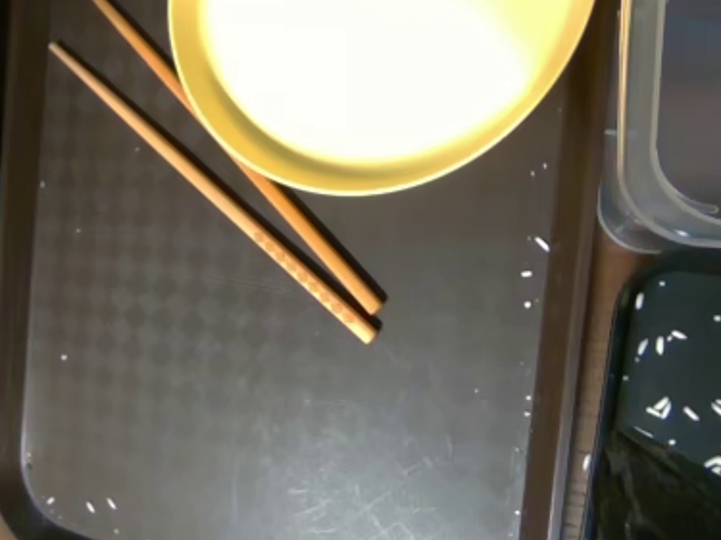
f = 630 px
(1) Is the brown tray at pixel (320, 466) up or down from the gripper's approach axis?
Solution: down
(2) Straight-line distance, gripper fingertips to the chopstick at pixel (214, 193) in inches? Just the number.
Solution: 8.9
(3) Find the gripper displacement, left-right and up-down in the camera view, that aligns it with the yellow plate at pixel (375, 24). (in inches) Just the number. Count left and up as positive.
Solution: -1.6, 1.9
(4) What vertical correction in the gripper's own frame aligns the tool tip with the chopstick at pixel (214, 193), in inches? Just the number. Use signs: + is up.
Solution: -1.2
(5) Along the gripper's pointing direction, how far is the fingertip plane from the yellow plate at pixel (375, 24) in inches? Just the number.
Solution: 8.8
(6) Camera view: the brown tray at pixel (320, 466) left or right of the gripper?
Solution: right
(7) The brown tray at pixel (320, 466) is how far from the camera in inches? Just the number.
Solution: 11.4
